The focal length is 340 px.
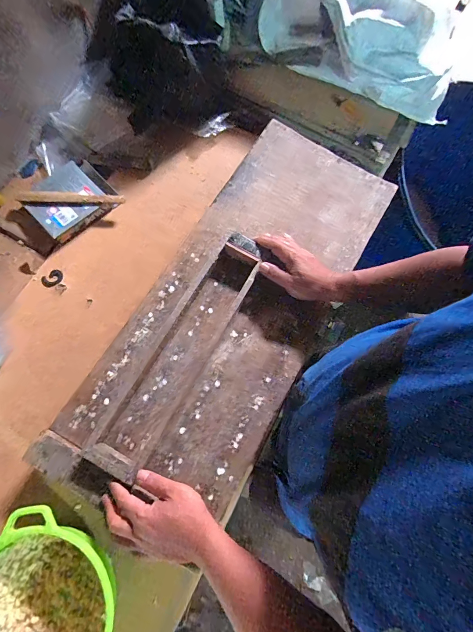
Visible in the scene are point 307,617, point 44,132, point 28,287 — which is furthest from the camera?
point 44,132

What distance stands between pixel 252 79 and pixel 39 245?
25.15 inches

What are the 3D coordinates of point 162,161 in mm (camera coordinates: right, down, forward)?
(-163, -339, 740)

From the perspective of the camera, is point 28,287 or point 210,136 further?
point 210,136

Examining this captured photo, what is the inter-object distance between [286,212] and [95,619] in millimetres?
721

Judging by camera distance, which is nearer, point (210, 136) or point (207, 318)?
point (207, 318)

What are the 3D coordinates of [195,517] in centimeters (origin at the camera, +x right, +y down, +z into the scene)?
(-5.2, 25.8, 43.1)

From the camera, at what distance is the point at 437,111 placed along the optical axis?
81.6cm

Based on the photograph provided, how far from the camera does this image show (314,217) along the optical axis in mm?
655

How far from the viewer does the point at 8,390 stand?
0.583 meters

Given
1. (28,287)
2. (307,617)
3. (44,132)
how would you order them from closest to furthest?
(307,617) < (28,287) < (44,132)

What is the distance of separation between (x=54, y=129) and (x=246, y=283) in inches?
22.57

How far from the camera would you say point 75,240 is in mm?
681

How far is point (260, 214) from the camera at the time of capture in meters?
0.650

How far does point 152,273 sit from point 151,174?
23.1 cm

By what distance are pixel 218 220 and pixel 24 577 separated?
0.635 metres

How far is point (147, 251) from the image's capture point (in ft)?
2.260

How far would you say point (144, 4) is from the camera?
70.4cm

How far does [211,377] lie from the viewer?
0.557 meters

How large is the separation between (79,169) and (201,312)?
1.399 ft

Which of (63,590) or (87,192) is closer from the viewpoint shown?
(63,590)

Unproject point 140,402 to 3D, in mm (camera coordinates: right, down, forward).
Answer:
(-155, 139, 540)

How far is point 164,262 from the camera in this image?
68.7cm
